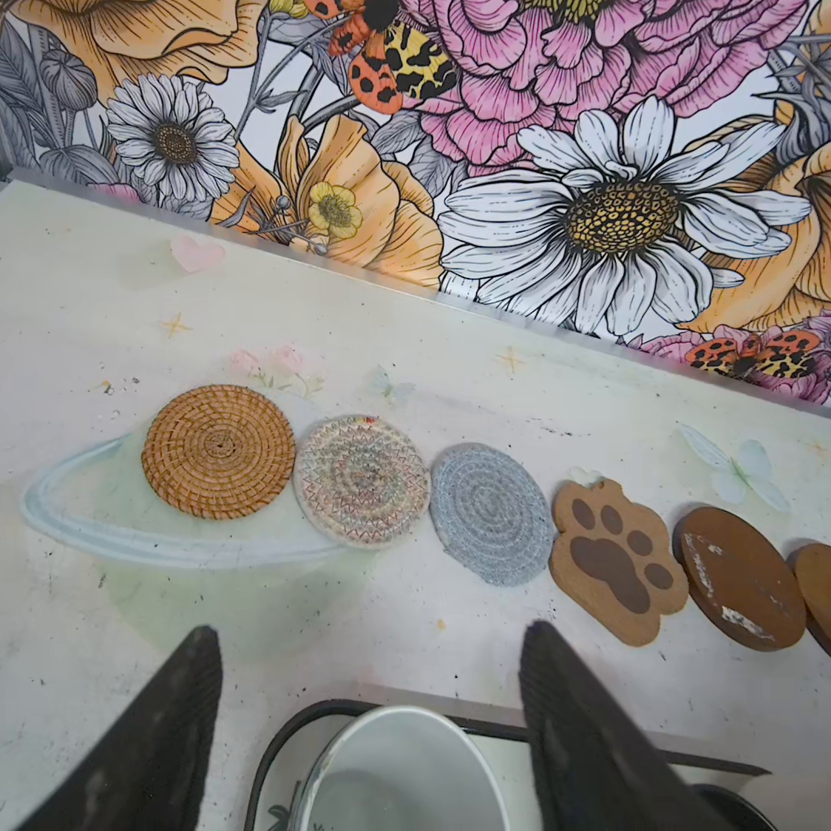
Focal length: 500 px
jaw tips to the light blue cup @ (x=395, y=776) forward along the gripper's pointing direction: 7.8 cm
jaw alignment to the light blue cup @ (x=395, y=776): right 1.3 cm, down 19.7 cm
